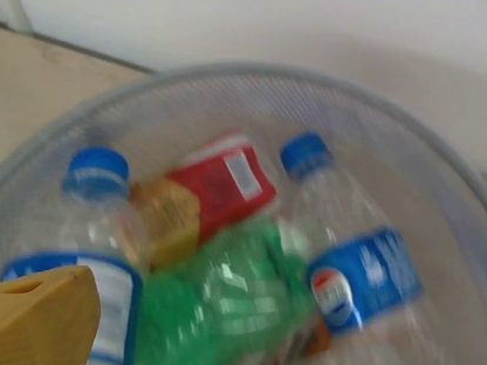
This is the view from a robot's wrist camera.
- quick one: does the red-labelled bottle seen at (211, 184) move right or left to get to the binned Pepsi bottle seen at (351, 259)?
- Right.
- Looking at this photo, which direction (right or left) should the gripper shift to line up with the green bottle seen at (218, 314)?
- Left.
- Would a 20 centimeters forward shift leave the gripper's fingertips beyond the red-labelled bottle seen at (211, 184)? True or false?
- True.
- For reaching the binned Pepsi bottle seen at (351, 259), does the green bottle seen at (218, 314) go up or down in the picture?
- Up.
